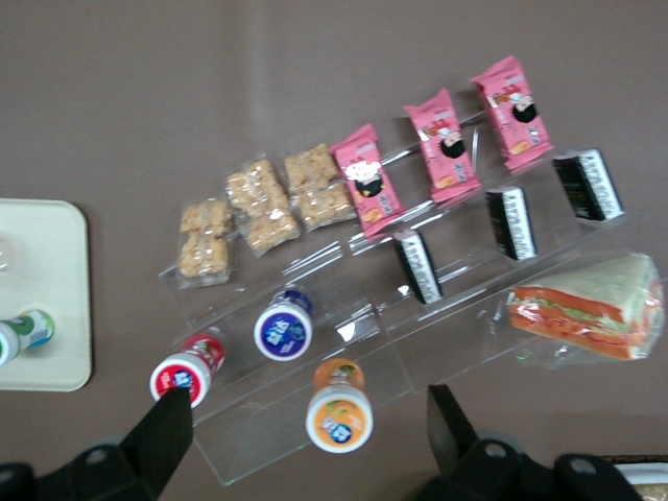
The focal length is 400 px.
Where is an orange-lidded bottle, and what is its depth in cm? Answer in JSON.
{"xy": [340, 415], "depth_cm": 33.4}
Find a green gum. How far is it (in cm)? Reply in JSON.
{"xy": [23, 333], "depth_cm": 51.4}
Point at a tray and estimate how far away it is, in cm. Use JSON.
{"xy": [47, 260], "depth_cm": 54.7}
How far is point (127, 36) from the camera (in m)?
0.52
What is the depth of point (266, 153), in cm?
53.4
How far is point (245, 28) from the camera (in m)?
0.52
